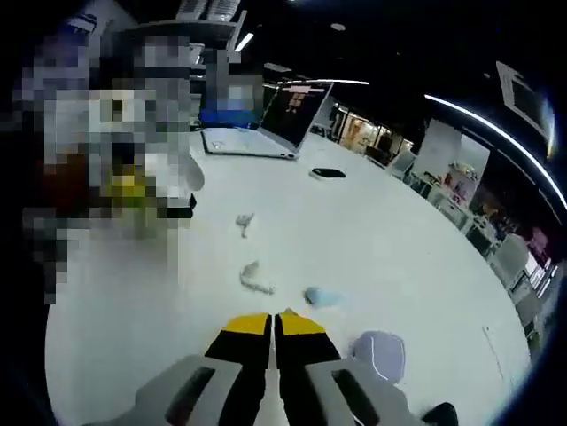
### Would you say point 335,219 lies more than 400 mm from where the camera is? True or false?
false

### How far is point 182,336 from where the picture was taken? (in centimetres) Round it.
10 cm

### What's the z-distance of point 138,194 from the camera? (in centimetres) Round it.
11 cm

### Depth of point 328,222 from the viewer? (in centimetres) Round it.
28 cm

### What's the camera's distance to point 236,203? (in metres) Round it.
0.26 m

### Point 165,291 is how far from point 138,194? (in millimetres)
81 mm

